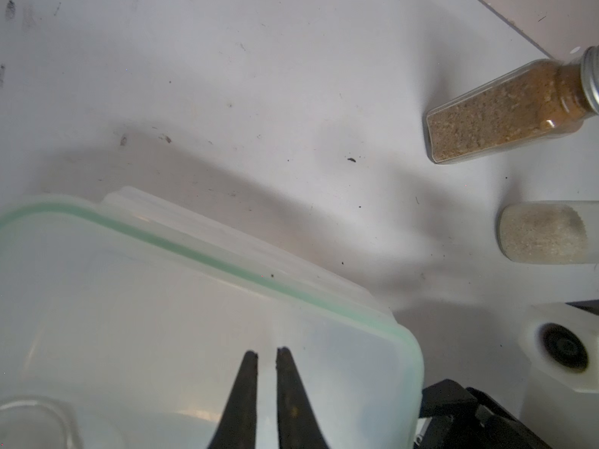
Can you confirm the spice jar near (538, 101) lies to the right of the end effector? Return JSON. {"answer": true}
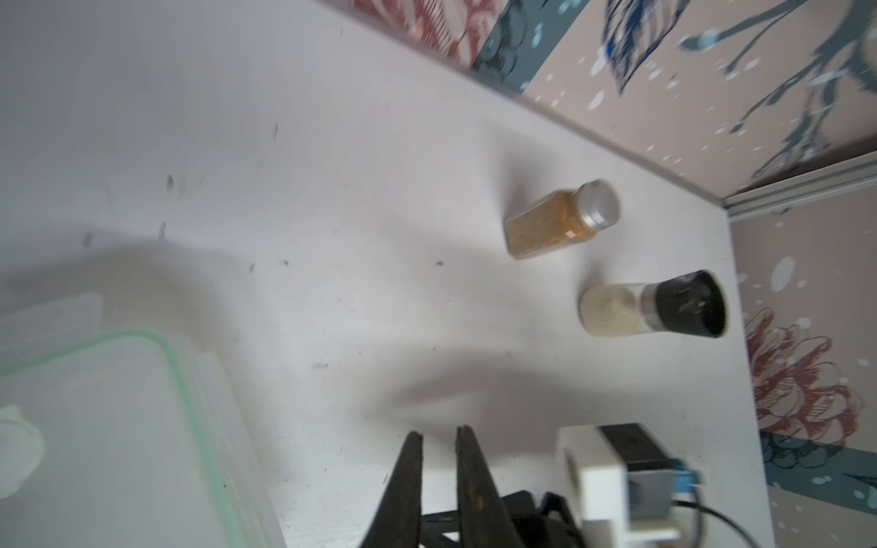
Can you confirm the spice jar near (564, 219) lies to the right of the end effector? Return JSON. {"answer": true}
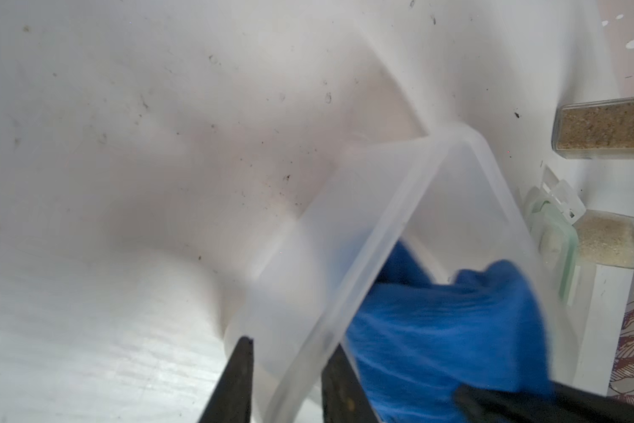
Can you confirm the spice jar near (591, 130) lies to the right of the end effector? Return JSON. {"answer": true}
